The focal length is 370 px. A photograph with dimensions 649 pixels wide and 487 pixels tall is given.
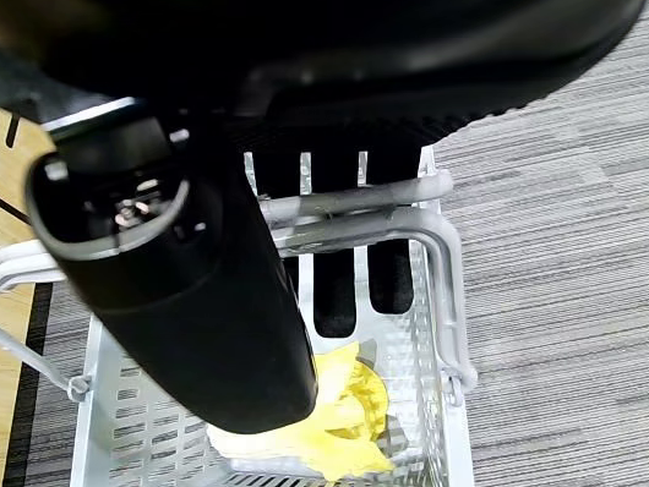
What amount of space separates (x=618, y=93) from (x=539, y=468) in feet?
2.616

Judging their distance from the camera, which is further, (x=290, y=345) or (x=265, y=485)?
(x=265, y=485)

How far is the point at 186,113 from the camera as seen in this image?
0.053 metres

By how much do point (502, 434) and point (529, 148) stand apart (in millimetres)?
568

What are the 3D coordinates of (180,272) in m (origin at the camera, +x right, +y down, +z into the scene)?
(-0.025, 0.005, 0.064)

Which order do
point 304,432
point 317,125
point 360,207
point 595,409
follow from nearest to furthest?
point 317,125 → point 360,207 → point 304,432 → point 595,409

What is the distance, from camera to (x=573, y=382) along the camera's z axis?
571 millimetres

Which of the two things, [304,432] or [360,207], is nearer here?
[360,207]

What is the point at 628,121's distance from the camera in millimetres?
813

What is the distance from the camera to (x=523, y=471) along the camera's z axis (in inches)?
20.41

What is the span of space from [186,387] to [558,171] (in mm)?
859

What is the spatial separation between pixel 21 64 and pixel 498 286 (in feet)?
2.322

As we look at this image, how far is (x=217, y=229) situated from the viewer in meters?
0.065

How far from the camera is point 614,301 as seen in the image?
0.628 metres

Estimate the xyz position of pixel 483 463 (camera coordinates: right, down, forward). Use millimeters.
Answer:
(228, 317, 527)

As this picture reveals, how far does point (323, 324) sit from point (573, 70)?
0.365ft

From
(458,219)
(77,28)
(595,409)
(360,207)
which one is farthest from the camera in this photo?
(458,219)

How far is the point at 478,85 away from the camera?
0.220ft

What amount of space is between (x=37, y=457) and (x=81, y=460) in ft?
1.596

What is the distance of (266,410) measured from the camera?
4.52 inches

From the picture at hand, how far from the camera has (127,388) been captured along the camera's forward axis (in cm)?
31.4

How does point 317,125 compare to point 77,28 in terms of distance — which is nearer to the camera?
point 77,28

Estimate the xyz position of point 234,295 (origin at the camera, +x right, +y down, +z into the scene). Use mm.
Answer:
(-18, 11, 73)
